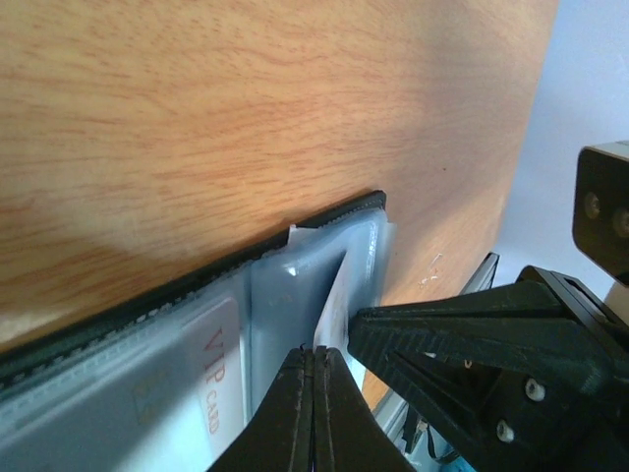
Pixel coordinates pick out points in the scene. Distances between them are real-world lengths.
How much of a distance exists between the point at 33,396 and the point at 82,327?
0.49 inches

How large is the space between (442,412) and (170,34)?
147 millimetres

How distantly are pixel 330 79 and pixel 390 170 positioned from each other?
6.7cm

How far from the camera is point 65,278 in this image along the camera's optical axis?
6.6 cm

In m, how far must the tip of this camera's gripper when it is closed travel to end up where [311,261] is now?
0.030

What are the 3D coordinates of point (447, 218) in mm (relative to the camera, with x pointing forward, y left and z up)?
(289, -103, 11)

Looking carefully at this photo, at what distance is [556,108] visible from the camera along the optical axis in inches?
21.34

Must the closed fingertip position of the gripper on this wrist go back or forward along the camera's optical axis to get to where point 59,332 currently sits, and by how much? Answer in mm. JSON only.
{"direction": "back", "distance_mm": 28}

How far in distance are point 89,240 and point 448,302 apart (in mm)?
126

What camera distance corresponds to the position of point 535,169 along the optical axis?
0.575m

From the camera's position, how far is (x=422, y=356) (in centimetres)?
15.7

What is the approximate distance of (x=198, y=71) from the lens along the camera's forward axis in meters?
0.077

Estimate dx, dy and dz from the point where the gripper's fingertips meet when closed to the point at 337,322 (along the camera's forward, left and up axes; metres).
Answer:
(0.036, -0.008, 0.004)

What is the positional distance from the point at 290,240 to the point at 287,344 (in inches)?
1.21

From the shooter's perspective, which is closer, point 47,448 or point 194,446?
point 47,448

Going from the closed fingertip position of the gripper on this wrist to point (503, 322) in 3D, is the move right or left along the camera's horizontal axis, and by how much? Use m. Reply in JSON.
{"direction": "right", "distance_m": 0.067}

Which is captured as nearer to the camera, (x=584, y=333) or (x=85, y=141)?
(x=85, y=141)

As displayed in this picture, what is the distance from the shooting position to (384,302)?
0.707 feet

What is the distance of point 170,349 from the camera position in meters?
0.082

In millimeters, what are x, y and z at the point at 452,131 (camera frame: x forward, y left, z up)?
(238, -88, 63)

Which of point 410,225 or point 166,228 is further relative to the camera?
point 410,225

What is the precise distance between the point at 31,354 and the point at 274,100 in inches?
2.92

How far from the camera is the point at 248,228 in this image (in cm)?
10.3

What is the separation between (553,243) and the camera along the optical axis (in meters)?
0.597

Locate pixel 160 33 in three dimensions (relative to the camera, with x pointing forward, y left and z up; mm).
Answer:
(69, 27, 36)

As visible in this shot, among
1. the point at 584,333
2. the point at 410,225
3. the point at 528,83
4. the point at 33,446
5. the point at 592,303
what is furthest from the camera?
the point at 528,83

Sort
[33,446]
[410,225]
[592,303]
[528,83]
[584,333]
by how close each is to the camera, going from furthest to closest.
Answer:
[528,83] > [410,225] > [592,303] > [584,333] > [33,446]
